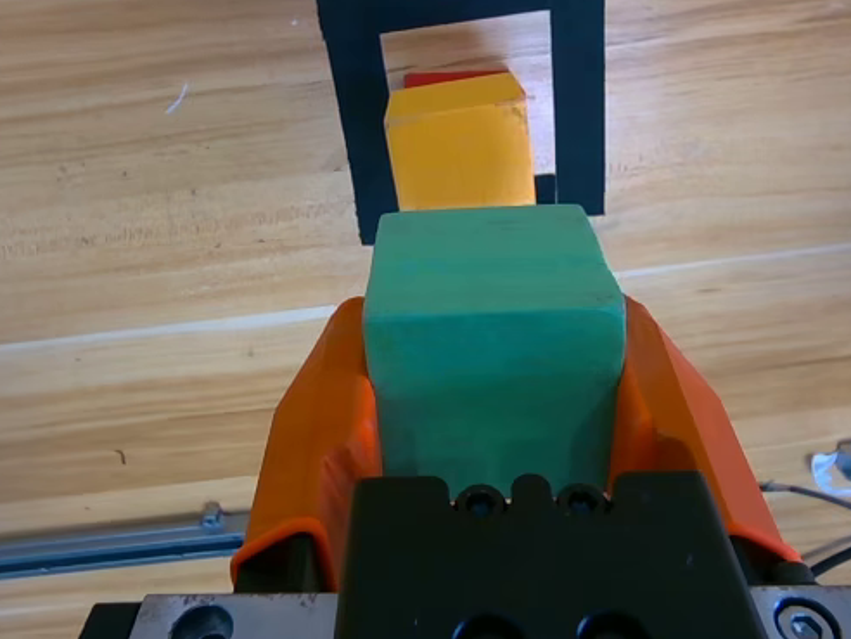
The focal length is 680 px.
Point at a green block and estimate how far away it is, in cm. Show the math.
Location: (497, 305)
Opposite edges: (367, 357), (624, 345)
Size in pixels = √((624 - 367)² + (357 - 345)²) = 257 px
Real size ≈ 4.2 cm
Depth = focal length · real size / size in pixels = 680 · 4.2 / 257 = 11.1 cm
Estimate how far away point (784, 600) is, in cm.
7.6
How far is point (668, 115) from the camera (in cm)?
26.4
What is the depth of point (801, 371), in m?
0.324
